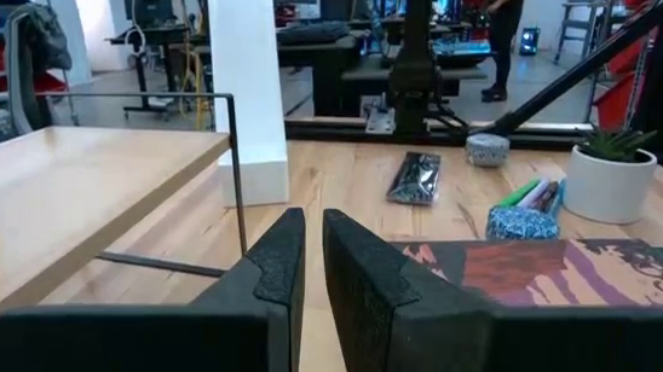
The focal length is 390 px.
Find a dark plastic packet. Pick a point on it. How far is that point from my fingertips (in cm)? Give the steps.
Where the fingertips would meet: at (316, 226), depth ~ 11.0 cm
Dark plastic packet: at (415, 182), depth ~ 55.0 cm
Ahead = object depth - fingertip depth = 55.0 - 11.0 = 44.0 cm
Right of the fingertips ~ 18.0 cm
Down from the fingertips ~ 1.6 cm
Straight-line distance = sqrt(ahead**2 + right**2 + down**2) = sqrt(44.0**2 + 18.0**2 + 1.6**2) = 47.6 cm
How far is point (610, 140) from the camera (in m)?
0.453
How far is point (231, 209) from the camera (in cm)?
52.6
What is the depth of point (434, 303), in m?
0.058
